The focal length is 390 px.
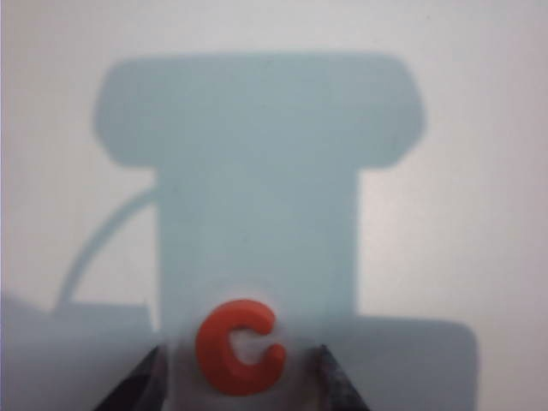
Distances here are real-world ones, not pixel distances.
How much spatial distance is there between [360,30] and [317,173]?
34 millimetres

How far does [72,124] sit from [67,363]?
0.065 metres

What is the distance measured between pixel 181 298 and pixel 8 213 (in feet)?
0.170

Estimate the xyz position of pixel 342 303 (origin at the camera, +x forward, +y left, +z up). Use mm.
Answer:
(97, -16, -25)

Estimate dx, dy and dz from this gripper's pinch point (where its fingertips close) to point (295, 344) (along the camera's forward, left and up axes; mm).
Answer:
(4, -13, 1)

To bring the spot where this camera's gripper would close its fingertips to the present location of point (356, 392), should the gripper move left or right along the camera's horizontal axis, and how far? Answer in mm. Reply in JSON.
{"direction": "right", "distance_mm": 25}

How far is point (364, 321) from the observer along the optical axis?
97 mm

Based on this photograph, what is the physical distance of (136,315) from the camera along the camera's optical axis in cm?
10.3

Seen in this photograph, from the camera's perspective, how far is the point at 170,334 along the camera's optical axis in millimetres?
103

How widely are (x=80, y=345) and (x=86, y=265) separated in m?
0.023

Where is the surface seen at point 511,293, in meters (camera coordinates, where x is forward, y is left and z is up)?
(0.093, -0.055, -0.021)

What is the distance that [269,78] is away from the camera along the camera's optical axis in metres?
0.093

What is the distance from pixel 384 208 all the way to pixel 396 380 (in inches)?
1.72

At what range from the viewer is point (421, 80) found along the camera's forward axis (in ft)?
0.295

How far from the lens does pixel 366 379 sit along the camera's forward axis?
0.099 meters

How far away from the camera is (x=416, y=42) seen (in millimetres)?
89

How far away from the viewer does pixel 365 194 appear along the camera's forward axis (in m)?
0.094

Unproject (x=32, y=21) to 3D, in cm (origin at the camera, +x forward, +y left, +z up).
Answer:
(9.8, 6.2, 4.6)

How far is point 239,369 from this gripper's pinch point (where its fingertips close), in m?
0.006

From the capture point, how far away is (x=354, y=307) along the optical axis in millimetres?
97

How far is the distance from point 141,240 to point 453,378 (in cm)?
8.6
